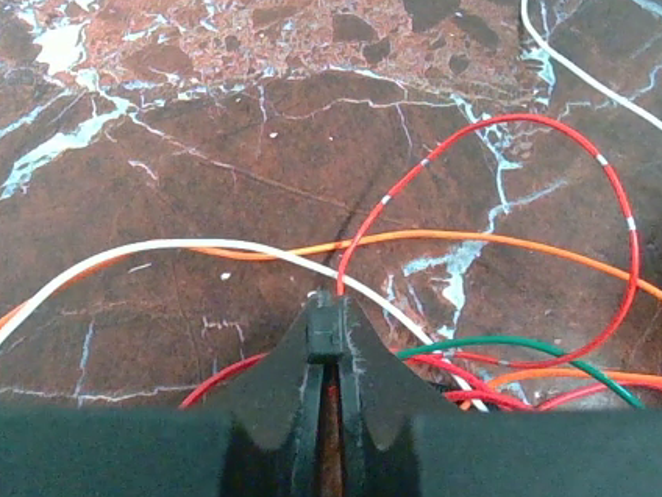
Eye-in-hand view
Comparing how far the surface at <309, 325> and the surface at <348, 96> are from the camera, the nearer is the surface at <309, 325>.
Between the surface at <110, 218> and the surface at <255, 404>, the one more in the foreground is the surface at <255, 404>.
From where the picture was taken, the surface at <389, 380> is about 92 mm away.
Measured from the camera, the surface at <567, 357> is 160 mm away.
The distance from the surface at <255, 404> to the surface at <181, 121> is 127 mm.
